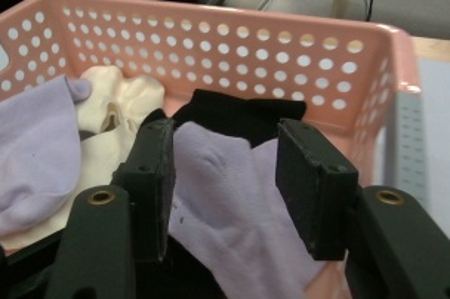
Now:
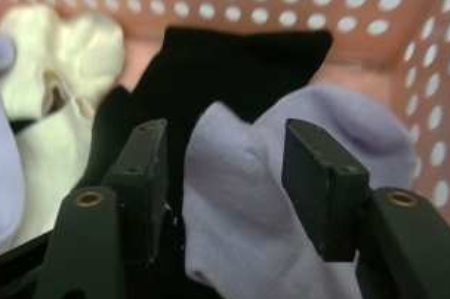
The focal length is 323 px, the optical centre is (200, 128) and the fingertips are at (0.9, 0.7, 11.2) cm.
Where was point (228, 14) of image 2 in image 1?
[238, 85]
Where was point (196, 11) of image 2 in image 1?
[217, 81]
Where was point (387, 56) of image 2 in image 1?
[347, 127]
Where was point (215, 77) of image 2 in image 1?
[224, 124]
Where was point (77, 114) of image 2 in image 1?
[127, 130]
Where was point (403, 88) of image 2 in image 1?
[356, 144]
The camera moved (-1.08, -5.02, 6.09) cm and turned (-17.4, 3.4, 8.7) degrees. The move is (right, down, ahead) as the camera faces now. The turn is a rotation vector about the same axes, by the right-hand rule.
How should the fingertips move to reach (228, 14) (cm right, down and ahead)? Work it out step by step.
In image 1: (238, 85)
Lens distortion: small
With the camera's turn undone = (238, 85) rotated by (17.4, -3.4, -8.7) degrees = (206, -26)
Shift in y = -26 - 14 = -40 px
Pixels from centre = -26 - 128 = -154 px
Depth = (focal length × move down - pixels from centre × move ahead) / shift = (323 × (-5.02) - (-154) × 6.09) / (-40) = (-1621.46 - (-937.86)) / (-40) = -683.6 / (-40) = 17.1 cm
Right of the camera = (x - centre x) × depth / focal length = (228 - 200) × 17.1 / 323 = 1.5 cm
Down from the camera = (y - centre y) × depth / focal length = (14 - 128) × 17.1 / 323 = -6.0 cm
Offset = (right, down, depth) - fingertips = (1.5, -6.0, 17.1) - (0.9, 0.7, 11.2) = (0.6, -6.7, 5.9) cm
Would closing now pinch that exact spot? no
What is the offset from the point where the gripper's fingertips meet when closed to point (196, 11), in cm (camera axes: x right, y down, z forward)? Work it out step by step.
In image 1: (217, 81)
Lens distortion: small
With the camera's turn undone = (217, 81) rotated by (17.4, -3.4, -8.7) degrees = (182, -28)
Shift in y = -28 - 11 = -39 px
Pixels from centre = -28 - 128 = -156 px
Depth = (focal length × move down - pixels from centre × move ahead) / shift = (323 × (-5.02) - (-156) × 6.09) / (-39) = (-1621.46 - (-950.04)) / (-39) = -671.42 / (-39) = 17.2 cm
Right of the camera = (x - centre x) × depth / focal length = (196 - 200) × 17.2 / 323 = -0.2 cm
Down from the camera = (y - centre y) × depth / focal length = (11 - 128) × 17.2 / 323 = -6.2 cm
Offset = (right, down, depth) - fingertips = (-0.2, -6.2, 17.2) - (0.9, 0.7, 11.2) = (-1.1, -6.9, 6.0) cm
Would closing now pinch that exact spot? no
